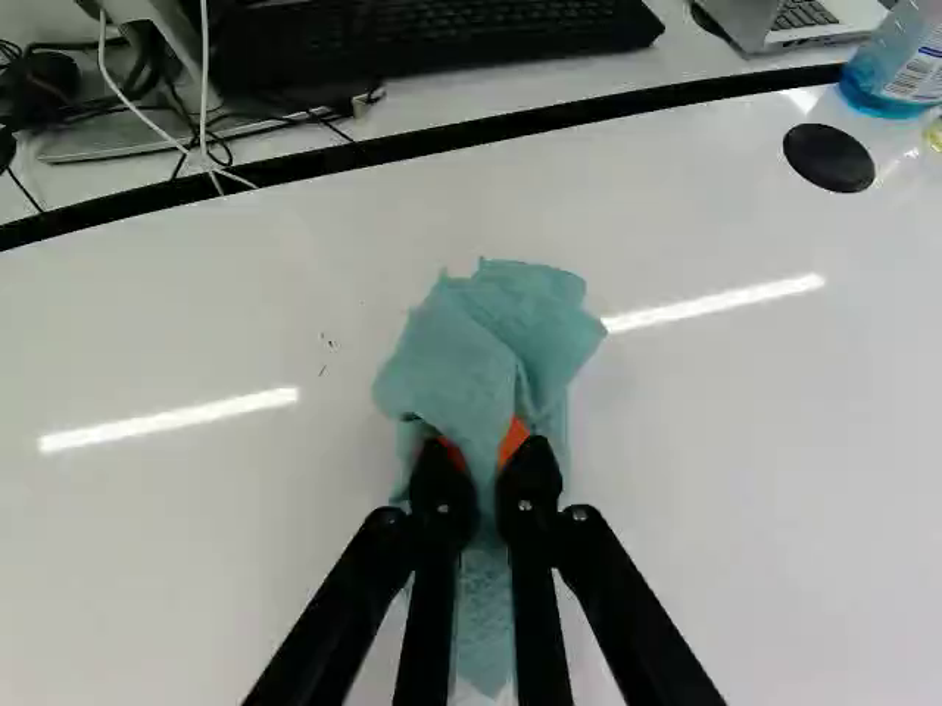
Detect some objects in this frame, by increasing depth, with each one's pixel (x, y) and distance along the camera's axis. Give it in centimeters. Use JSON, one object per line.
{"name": "black keyboard", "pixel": [314, 43], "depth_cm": 32.3}
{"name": "black round cap", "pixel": [826, 156], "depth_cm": 32.8}

